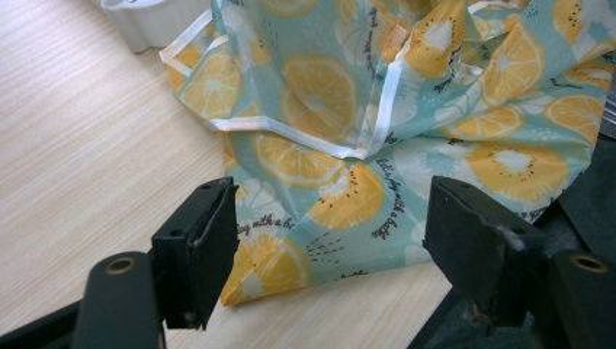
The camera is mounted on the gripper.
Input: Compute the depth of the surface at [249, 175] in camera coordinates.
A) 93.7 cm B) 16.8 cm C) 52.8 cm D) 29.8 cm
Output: B
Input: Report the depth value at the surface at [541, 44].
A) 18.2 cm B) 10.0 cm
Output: A
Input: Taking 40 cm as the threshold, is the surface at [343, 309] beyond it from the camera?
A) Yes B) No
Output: B
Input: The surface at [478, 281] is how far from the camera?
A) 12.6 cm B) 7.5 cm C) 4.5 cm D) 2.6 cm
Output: B
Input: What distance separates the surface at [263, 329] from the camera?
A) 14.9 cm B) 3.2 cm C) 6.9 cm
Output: A
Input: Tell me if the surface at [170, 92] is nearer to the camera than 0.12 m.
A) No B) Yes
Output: A
